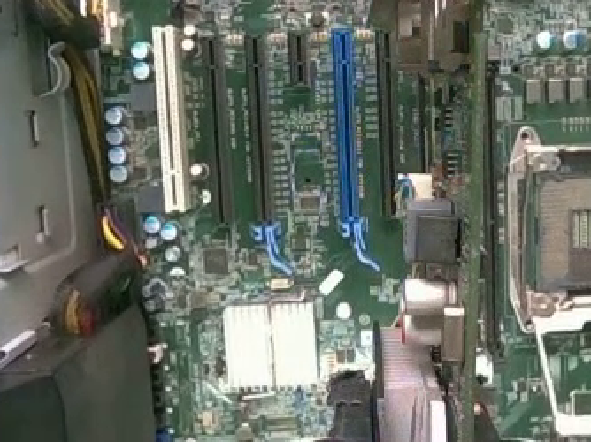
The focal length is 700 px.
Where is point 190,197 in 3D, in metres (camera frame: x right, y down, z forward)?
(-0.049, -0.012, 0.340)

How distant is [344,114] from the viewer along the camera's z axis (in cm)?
33.1

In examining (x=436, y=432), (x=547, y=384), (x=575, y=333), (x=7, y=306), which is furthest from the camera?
(x=575, y=333)

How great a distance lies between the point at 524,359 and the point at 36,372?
0.739 ft

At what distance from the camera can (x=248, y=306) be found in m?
0.346

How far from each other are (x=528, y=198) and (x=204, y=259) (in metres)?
0.160

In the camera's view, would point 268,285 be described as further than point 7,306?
Yes

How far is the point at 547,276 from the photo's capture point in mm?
334

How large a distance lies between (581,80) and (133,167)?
218 mm

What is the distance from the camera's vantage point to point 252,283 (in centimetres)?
34.7

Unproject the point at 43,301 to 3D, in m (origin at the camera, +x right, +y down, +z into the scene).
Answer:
(-0.099, 0.032, 0.289)

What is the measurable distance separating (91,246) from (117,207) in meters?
0.024

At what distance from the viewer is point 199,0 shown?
0.330 m

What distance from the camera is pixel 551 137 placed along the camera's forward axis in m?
0.326

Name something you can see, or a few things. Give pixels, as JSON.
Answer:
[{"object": "gpu", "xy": [432, 294]}]

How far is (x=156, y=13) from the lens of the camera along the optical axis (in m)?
0.332

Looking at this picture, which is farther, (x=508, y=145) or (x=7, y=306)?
(x=508, y=145)

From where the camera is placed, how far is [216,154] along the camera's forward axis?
0.338m
